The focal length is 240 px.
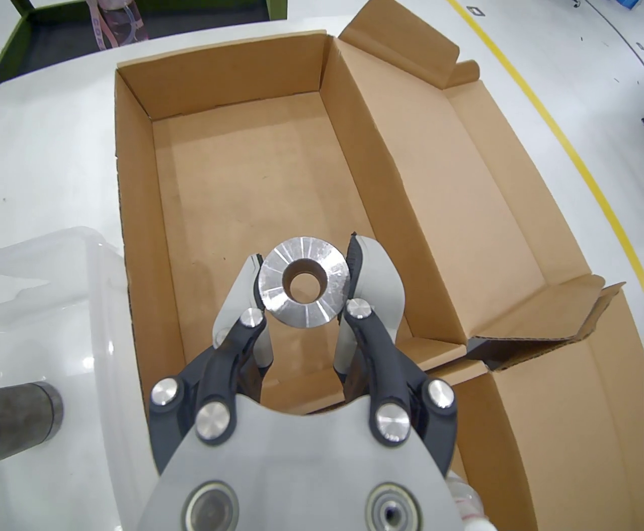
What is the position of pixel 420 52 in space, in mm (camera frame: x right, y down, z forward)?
(130, -248, 276)

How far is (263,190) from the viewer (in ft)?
0.827

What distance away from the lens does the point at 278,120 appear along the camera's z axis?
0.277 meters

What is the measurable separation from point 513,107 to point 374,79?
4.989ft

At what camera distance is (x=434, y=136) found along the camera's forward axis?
254 millimetres

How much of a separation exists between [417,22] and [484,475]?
443 millimetres

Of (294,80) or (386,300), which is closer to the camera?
(386,300)

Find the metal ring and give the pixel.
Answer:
[324,307]

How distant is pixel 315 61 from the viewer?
25.6 cm

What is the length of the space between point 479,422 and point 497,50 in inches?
81.82

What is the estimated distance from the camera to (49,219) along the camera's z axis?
0.232 m

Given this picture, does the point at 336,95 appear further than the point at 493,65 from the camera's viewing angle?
No

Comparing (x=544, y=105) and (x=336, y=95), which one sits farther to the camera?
(x=544, y=105)

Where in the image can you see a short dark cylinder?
(28, 416)

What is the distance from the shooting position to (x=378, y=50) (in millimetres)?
257

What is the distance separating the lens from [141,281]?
0.168 m

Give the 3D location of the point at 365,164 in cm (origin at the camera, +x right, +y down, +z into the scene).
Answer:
(5.0, -8.9, 23.4)

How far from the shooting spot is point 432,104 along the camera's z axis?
291mm

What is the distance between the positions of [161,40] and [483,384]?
1.733 ft
